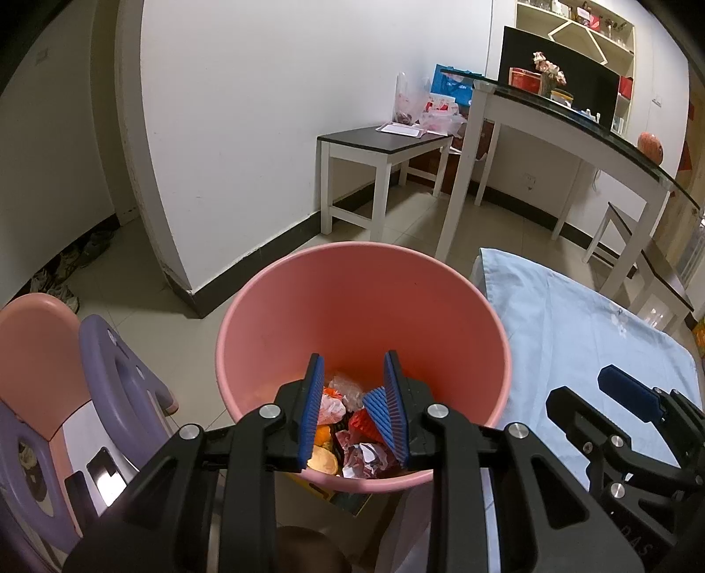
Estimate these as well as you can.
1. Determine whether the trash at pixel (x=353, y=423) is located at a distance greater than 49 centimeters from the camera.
no
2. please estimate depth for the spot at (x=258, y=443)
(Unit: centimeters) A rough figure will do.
6 centimeters, roughly.
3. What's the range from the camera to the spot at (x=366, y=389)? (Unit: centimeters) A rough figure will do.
It's about 36 centimeters away.
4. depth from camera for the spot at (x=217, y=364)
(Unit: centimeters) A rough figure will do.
The depth is 16 centimeters.
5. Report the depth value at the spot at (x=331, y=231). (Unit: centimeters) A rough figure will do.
124 centimeters, roughly.
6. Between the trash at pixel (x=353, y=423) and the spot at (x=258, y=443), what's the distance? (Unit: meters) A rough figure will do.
Around 0.24 meters, point to point.
